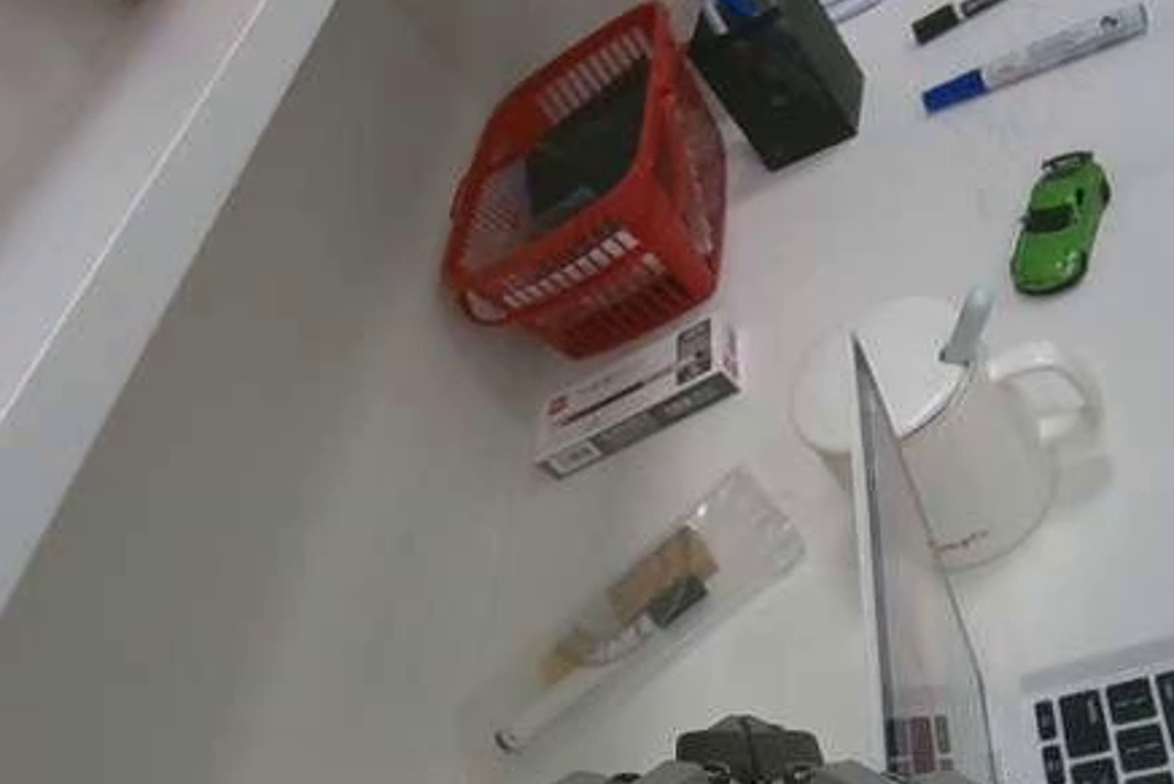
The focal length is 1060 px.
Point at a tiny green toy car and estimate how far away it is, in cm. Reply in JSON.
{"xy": [1067, 206], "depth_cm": 54.3}
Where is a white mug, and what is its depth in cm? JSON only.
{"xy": [976, 448], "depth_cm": 43.1}
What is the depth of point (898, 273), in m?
0.63
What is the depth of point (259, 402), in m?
0.57
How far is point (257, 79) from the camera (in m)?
0.30
